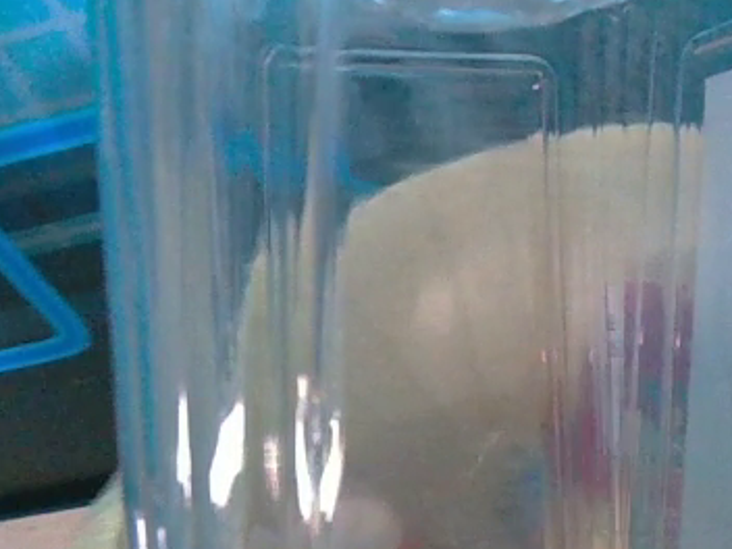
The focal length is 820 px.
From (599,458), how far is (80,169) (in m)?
0.347

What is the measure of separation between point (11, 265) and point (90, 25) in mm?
165

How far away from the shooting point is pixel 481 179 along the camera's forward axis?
7.72 inches

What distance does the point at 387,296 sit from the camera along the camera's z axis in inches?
7.53

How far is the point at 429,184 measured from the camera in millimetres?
198

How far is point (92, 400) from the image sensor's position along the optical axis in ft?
1.870

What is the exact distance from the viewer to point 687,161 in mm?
183

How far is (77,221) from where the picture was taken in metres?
0.461

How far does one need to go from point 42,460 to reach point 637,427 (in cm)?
55.2

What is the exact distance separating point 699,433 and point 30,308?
43.8 centimetres

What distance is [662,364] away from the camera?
0.553 feet

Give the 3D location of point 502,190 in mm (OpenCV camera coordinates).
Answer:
(33, -20, 194)

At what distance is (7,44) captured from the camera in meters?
0.393

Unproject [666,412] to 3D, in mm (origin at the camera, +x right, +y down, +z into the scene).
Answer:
(64, 29, 165)

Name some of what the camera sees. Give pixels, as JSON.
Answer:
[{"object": "square-sided clear bottle", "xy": [504, 327]}]
